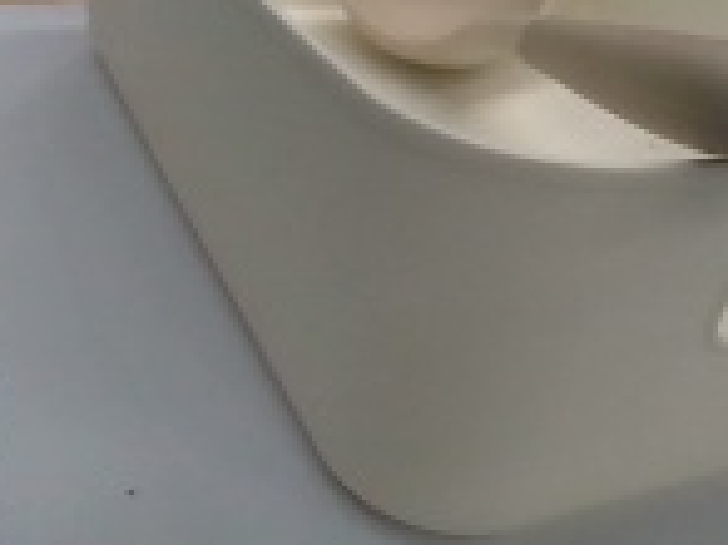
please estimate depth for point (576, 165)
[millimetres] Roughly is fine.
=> 158
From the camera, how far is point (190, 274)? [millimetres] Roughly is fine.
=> 282
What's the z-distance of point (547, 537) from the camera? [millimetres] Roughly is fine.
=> 226
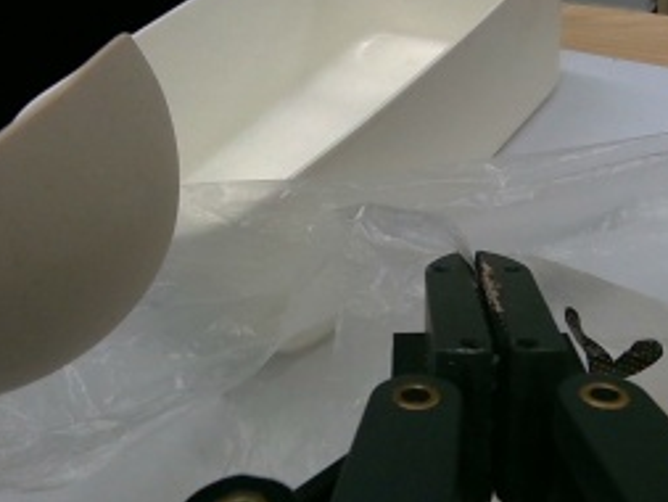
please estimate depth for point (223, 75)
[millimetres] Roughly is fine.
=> 404
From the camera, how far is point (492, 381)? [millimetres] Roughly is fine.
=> 75
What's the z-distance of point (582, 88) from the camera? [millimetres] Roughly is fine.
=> 343
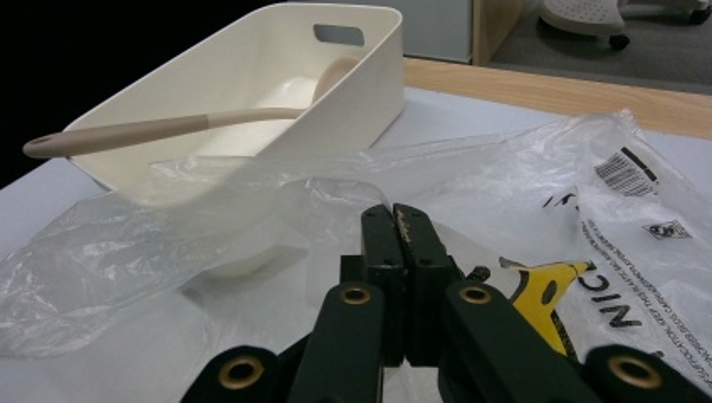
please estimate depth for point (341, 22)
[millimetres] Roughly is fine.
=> 379
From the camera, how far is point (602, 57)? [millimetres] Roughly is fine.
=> 1398
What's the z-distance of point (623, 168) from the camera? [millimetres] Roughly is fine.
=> 261
